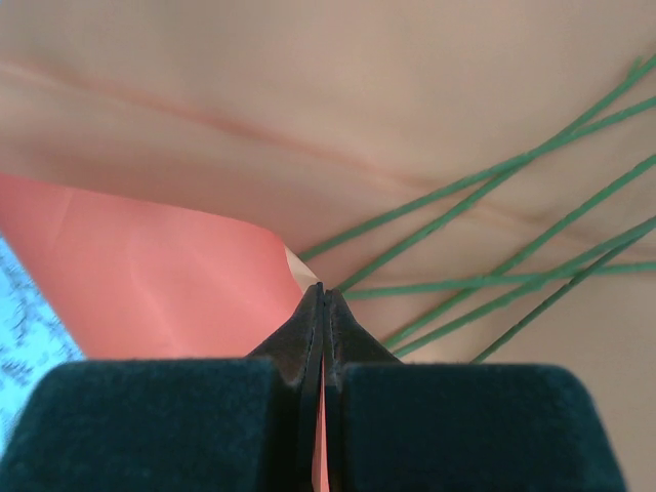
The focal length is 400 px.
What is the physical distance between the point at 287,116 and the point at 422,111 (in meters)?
0.08

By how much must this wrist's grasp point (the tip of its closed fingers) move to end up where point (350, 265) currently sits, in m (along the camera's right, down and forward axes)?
(0.013, -0.007, 0.083)

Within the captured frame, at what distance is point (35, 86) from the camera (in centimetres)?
22.3

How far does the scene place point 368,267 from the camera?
231 millimetres

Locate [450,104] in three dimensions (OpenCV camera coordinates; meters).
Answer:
(0.068, -0.080, 0.228)

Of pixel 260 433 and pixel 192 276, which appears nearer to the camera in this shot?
pixel 260 433

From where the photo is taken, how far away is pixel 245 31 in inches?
8.80

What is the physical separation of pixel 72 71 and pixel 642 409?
1.269 ft

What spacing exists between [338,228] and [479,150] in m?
0.09

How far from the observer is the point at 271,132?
22.7 centimetres

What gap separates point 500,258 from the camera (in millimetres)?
234

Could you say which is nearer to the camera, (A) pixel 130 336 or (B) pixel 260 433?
(B) pixel 260 433

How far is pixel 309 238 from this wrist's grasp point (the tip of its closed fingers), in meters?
0.09

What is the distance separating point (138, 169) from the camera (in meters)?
0.23

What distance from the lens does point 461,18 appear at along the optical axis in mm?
226

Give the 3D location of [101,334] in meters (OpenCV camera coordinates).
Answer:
(-0.129, 0.051, 0.226)

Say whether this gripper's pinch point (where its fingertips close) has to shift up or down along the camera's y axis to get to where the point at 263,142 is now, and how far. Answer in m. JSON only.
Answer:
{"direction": "up", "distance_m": 0.076}

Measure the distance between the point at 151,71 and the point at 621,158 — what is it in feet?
0.90

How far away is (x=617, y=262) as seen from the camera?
0.23 m

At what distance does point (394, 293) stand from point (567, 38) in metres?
0.18

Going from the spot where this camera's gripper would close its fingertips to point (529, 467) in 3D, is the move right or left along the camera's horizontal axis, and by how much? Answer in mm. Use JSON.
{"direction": "right", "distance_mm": 16}

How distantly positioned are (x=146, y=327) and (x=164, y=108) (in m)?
0.12

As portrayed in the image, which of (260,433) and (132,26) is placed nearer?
(260,433)

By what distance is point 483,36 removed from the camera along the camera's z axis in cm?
22.6

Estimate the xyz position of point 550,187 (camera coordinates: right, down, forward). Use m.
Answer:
(0.128, -0.033, 0.232)
